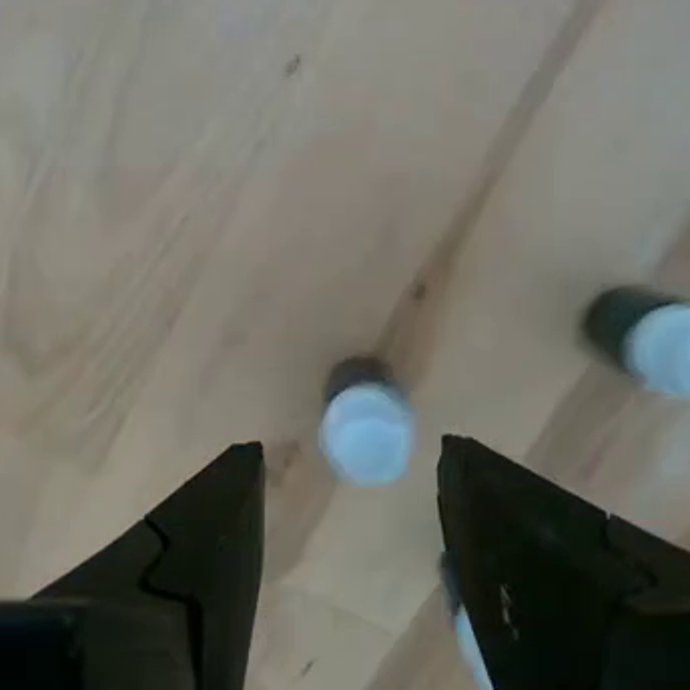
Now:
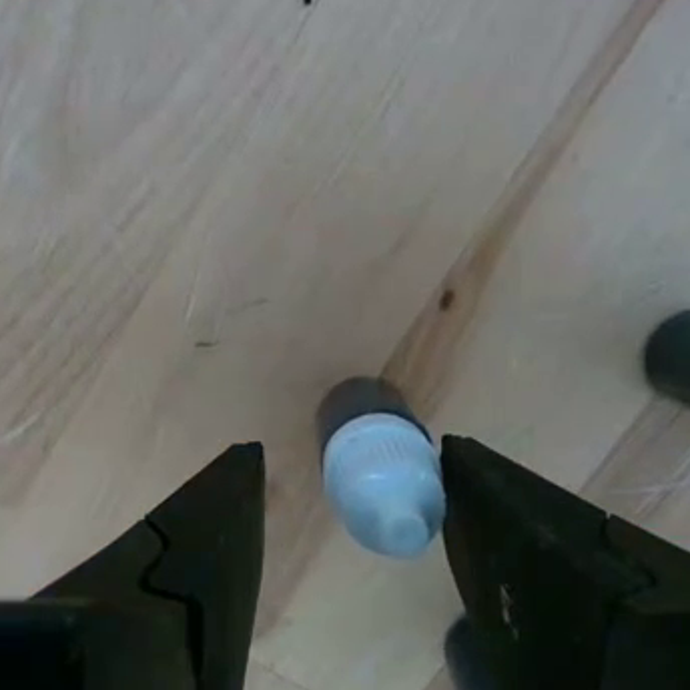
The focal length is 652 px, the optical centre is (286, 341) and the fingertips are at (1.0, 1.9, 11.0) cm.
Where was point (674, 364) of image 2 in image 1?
[601, 332]
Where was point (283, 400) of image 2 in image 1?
[296, 377]
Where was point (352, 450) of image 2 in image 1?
[345, 411]
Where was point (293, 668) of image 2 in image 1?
[320, 590]
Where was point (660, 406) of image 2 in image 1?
[600, 366]
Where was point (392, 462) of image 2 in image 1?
[379, 424]
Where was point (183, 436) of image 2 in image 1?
[220, 410]
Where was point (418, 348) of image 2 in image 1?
[400, 331]
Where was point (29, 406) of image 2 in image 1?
[102, 394]
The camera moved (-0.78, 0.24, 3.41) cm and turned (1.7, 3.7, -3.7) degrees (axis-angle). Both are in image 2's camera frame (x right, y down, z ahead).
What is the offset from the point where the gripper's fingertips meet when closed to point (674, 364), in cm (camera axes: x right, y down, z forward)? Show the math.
In image 1: (601, 332)
Lens distortion: small
Corrected for the turn = (601, 332) rotated by (-1.7, -3.7, 3.7) degrees = (550, 370)
Parallax in x = 550 - 674 = -124 px
Pixels from centre = 550 - 286 = 264 px
Depth = (focal length × move right - pixels from centre × move ahead) / parallax = (652 × (-0.78) - 264 × 3.41) / (-124) = (-508.56 - 900.24) / (-124) = -1408.8 / (-124) = 11.4 cm
Right of the camera = (x - centre x) × depth / focal length = (674 - 286) × 11.4 / 652 = 6.8 cm
Down from the camera = (y - centre y) × depth / focal length = (364 - 341) × 11.4 / 652 = 0.4 cm
Offset = (right, down, depth) - fingertips = (6.8, 0.4, 11.4) - (1.0, 1.9, 11.0) = (5.8, -1.5, 0.4) cm
Between the fingers? no
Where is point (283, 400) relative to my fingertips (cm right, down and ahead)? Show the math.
In image 1: (296, 377)
Lens distortion: small
Corrected for the turn = (296, 377) rotated by (-1.7, -3.7, 3.7) degrees = (251, 396)
Parallax in x = 251 - 283 = -32 px
Pixels from centre = 251 - 286 = -35 px
Depth = (focal length × move right - pixels from centre × move ahead) / parallax = (652 × (-0.78) - (-35) × 3.41) / (-32) = (-508.56 - (-119.35)) / (-32) = -389.21 / (-32) = 12.2 cm
Right of the camera = (x - centre x) × depth / focal length = (283 - 286) × 12.2 / 652 = -0.1 cm
Down from the camera = (y - centre y) × depth / focal length = (400 - 341) × 12.2 / 652 = 1.1 cm
Offset = (right, down, depth) - fingertips = (-0.1, 1.1, 12.2) - (1.0, 1.9, 11.0) = (-1.1, -0.8, 1.2) cm
Between the fingers? maybe
